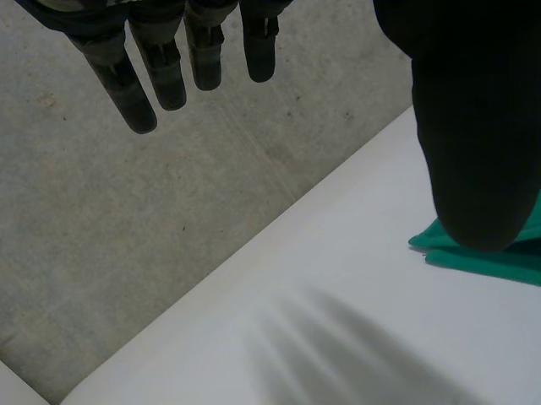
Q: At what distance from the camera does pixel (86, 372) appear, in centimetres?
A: 58 centimeters, roughly.
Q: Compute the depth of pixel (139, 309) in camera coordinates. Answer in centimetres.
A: I'd estimate 61 centimeters.
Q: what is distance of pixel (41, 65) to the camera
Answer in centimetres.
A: 55 centimeters from the camera.
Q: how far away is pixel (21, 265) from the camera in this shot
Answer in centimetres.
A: Its depth is about 55 centimeters.
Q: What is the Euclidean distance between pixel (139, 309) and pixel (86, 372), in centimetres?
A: Around 14 centimeters, point to point.
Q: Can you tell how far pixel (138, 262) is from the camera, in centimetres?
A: That's 60 centimeters.
